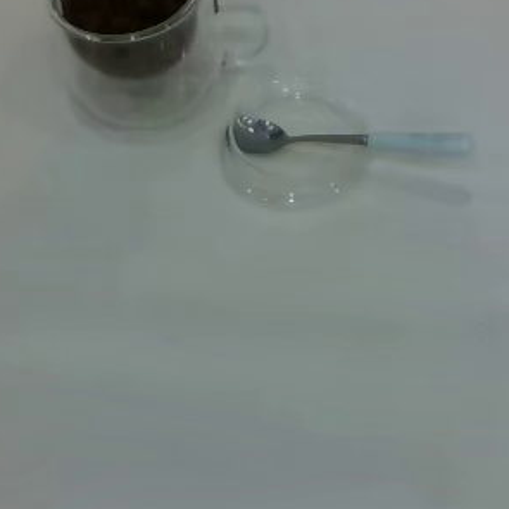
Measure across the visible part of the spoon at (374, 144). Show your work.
Real size ≈ 13.5 cm
Edges: (233, 133), (470, 153)
Apparent size = √((470 − 233)² + (153 − 133)²) = 238 px
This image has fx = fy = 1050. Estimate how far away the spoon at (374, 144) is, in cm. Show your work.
Depth = focal length × real size / apparent size = 1050 × 13.5 / 238 = 59.6 cm
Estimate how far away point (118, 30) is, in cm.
58.0
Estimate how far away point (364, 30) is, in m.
0.65
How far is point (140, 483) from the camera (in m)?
0.50
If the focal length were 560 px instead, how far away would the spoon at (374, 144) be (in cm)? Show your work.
Depth = focal length × real size / apparent size = 560 × 13.5 / 238 = 31.8 cm
